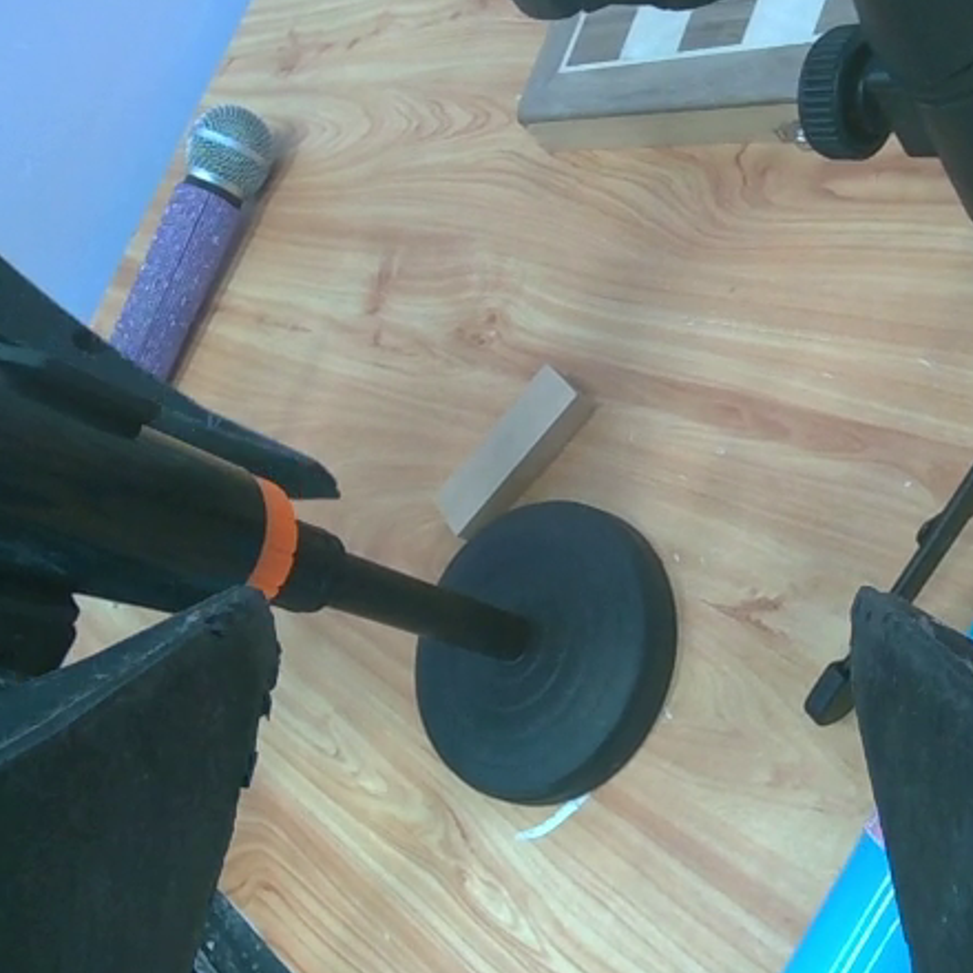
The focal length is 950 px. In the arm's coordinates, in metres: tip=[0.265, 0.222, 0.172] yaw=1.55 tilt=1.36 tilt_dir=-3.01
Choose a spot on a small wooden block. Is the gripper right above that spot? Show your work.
Small wooden block: pixel (509, 452)
Where the gripper would land: (892, 754)
Offset right in the picture: about -0.132 m
Offset up in the picture: about 0.128 m
Picture right, in the arm's axes = (cos(yaw), sin(yaw)) = (cos(1.55), sin(1.55)) = (0.021, 1.000)
Picture up, in the arm's axes = (-sin(yaw), cos(yaw)) = (-1.000, 0.021)
Move = offset right * picture right + offset up * picture up = -0.132 * (0.021, 1.000) + 0.128 * (-1.000, 0.021) = (-0.131, -0.129) m
Goal = tip + move = (0.265, 0.222) + (-0.131, -0.129) = (0.134, 0.093) m
Length of the move = sqrt((-0.131)^2 + (-0.129)^2) = 0.184 m
Lined up (within 0.02 m)? 0.184 >= 0.02, so no
